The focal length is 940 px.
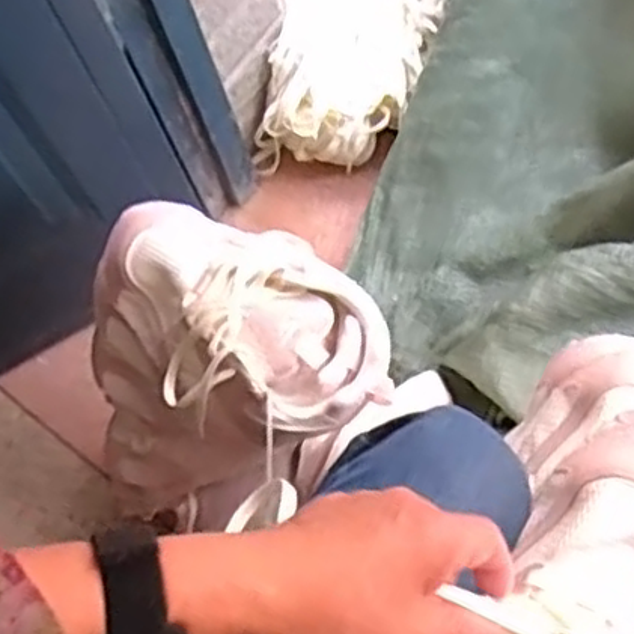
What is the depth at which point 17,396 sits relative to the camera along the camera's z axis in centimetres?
103.2

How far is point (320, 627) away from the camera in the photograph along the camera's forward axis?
1.108 feet

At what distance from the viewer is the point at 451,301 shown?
967 millimetres

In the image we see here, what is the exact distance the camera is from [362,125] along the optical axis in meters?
1.040

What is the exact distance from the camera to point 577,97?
0.950 m

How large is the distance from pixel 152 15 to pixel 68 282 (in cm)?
29.2

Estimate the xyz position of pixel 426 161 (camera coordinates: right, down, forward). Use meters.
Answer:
(0.116, -0.163, 0.999)

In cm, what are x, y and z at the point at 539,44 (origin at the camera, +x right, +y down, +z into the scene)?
(22.4, -27.3, 95.0)

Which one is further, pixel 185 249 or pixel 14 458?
pixel 14 458

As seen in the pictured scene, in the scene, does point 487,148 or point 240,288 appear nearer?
point 240,288

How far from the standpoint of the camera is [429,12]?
1.026 metres

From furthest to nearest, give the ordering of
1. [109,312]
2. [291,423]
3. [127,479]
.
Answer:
[127,479]
[109,312]
[291,423]

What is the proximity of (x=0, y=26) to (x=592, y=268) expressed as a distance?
53.1 cm

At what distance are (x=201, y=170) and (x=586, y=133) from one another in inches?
15.74

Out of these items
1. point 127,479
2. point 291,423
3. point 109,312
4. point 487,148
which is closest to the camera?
point 291,423

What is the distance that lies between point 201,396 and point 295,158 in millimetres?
472

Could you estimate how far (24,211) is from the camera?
2.817 ft

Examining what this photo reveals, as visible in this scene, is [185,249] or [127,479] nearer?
[185,249]

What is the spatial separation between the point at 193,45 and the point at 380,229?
0.900 ft

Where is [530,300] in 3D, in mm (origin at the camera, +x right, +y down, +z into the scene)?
(196, -15, 858)

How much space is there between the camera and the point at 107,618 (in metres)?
0.312

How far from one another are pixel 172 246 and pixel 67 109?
17.5 cm

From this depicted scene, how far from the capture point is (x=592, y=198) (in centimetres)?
89.2
